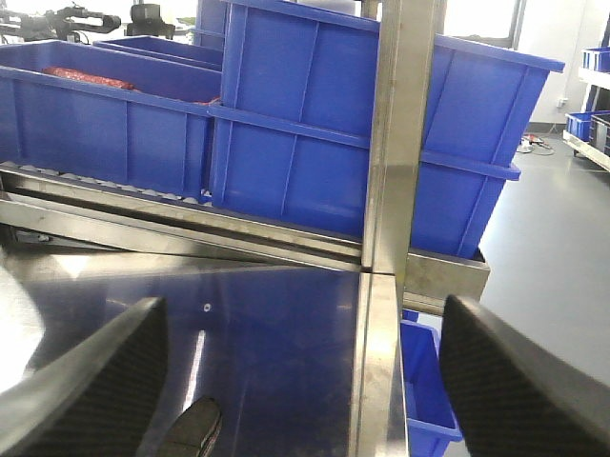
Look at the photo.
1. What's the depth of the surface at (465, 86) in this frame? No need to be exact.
26 inches
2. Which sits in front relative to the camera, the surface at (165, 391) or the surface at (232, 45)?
The surface at (165, 391)
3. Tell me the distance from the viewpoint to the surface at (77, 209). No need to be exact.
29 inches
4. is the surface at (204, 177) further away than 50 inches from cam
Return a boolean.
False
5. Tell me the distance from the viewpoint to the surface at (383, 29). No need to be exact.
23 inches
